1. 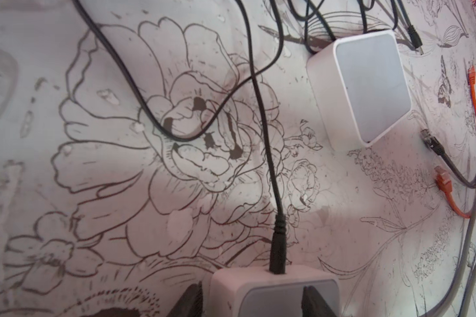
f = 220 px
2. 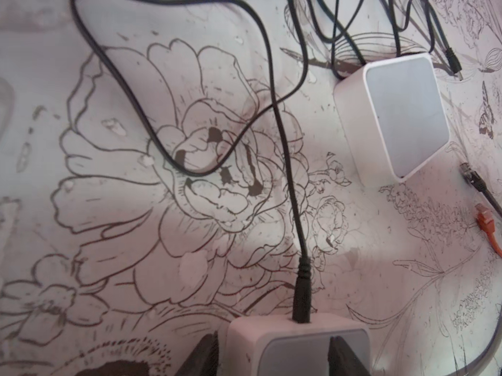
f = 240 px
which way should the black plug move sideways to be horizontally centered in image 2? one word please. Left
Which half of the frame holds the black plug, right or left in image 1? Right
